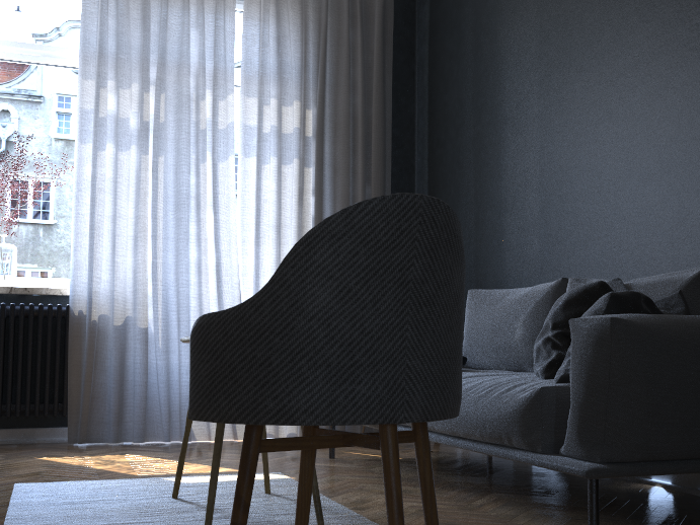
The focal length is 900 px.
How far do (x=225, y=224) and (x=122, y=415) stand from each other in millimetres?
1182

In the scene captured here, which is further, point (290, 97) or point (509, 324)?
point (290, 97)

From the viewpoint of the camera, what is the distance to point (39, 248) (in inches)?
206

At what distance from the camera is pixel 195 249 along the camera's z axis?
201 inches

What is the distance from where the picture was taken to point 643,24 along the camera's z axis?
3.53m

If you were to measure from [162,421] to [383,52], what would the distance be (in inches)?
101

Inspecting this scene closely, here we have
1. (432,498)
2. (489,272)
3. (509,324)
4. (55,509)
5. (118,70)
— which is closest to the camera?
(432,498)

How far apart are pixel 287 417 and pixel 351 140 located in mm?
3836

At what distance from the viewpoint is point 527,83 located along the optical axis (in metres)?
4.43

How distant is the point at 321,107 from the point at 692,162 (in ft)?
8.72

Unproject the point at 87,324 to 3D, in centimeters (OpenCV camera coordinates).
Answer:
(-139, 33, 487)

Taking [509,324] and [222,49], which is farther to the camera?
[222,49]

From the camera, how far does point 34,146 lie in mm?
5290

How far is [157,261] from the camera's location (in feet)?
16.4

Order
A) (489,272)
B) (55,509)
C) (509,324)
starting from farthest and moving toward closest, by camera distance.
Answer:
1. (489,272)
2. (509,324)
3. (55,509)

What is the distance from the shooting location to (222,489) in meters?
3.25

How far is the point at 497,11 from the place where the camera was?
4.77 m

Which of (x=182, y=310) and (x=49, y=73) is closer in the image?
(x=182, y=310)

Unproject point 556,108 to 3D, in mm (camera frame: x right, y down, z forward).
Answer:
(963, -715, 4146)

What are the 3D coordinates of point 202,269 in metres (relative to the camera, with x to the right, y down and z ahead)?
(-0.82, 0.04, 5.05)

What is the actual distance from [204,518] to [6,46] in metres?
3.61

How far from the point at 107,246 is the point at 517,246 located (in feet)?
7.28

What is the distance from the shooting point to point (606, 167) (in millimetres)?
3737
